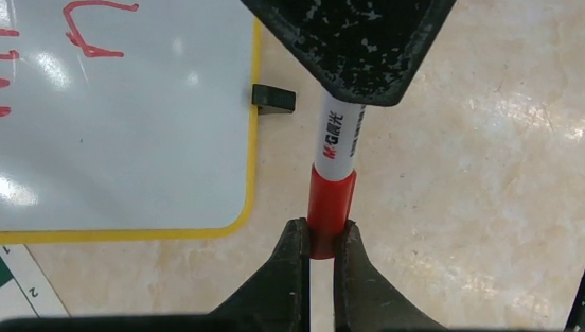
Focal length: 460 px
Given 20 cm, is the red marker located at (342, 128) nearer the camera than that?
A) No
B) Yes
B

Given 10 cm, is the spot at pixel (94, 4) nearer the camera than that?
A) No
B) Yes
A

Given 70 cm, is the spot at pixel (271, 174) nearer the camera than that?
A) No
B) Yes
B

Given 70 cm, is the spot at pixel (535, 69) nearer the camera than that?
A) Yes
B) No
A

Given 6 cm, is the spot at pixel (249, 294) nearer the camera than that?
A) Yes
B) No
B

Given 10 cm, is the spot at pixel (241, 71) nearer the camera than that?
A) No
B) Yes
A

